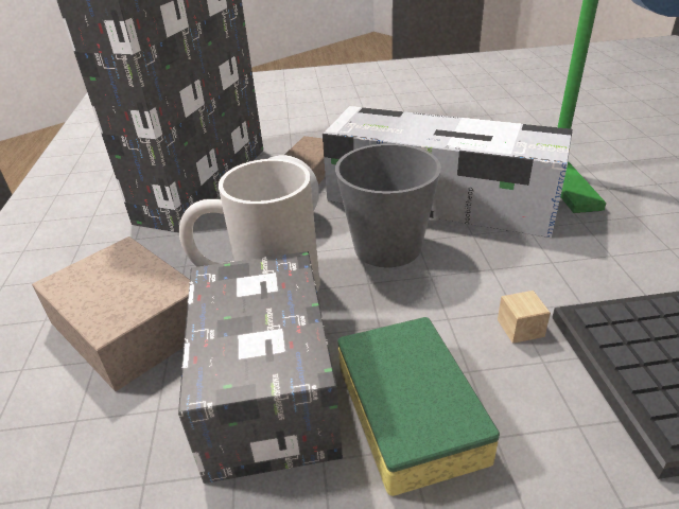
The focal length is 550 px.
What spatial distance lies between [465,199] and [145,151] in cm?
28.6

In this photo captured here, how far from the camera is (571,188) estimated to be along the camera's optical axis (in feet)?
1.73

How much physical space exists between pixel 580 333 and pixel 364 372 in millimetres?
155

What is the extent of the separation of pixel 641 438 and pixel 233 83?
1.555 ft

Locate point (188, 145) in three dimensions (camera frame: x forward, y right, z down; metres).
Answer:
(0.508, -0.141, -0.101)

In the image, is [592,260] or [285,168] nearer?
[285,168]

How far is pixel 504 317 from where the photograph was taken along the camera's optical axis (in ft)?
1.28

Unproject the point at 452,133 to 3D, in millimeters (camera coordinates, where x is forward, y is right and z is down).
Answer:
(497, 103, -111)

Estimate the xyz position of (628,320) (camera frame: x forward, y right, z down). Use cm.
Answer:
(37.6, 19.9, 4.6)

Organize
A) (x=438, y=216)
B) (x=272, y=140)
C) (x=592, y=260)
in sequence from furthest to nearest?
(x=272, y=140), (x=438, y=216), (x=592, y=260)

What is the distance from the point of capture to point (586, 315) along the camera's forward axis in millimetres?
380

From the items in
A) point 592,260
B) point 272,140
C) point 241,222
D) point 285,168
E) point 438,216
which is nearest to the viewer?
point 241,222

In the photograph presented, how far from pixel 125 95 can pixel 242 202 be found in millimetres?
164

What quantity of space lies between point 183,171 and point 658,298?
406 millimetres

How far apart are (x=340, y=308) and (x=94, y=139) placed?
468 millimetres

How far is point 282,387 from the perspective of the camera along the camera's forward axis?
0.28 metres

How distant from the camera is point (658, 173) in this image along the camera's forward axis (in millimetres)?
565

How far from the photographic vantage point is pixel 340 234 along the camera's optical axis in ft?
1.66

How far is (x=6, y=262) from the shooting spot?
1.629ft

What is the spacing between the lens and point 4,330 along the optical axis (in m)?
0.42

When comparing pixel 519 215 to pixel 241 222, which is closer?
pixel 241 222

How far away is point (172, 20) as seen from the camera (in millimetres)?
458

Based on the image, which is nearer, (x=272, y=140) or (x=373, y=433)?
(x=373, y=433)
